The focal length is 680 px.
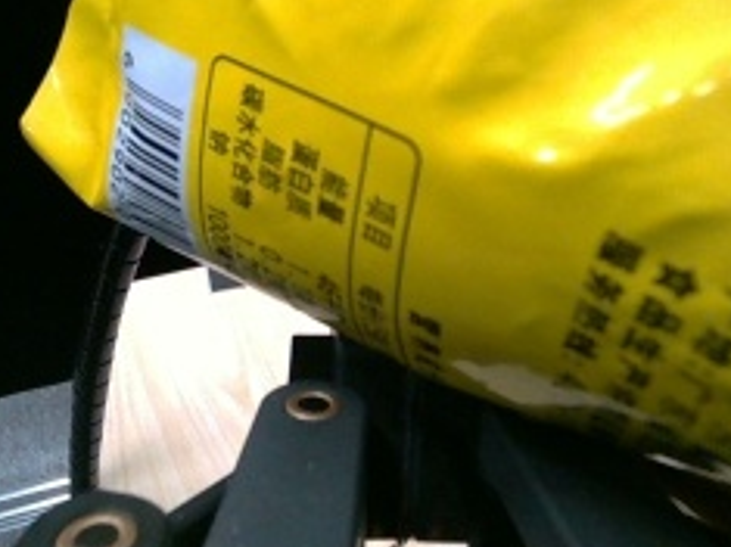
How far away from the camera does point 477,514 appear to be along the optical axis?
8.0 cm

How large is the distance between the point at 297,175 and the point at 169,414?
10.61 inches

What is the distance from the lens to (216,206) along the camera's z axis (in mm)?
69

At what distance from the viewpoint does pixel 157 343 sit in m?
0.357

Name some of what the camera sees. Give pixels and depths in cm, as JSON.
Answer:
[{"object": "bag", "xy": [595, 107], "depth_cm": 5.1}]

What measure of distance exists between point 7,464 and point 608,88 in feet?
4.444

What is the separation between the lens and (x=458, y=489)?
8.2 centimetres

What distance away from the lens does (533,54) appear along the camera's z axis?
0.172 feet

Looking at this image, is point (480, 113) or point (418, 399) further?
point (418, 399)

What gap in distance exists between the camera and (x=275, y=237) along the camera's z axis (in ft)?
0.221

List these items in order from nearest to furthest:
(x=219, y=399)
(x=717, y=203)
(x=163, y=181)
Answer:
(x=717, y=203) → (x=163, y=181) → (x=219, y=399)

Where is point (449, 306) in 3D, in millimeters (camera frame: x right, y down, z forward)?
(7, 3, 62)

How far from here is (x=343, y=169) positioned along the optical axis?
60mm

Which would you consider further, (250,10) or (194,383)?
(194,383)

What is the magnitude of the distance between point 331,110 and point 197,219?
0.068 feet

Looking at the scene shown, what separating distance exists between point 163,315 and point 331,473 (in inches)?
13.19

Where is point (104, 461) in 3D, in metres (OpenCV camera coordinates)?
(-0.111, 0.080, 0.282)

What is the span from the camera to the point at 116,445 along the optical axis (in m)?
0.291
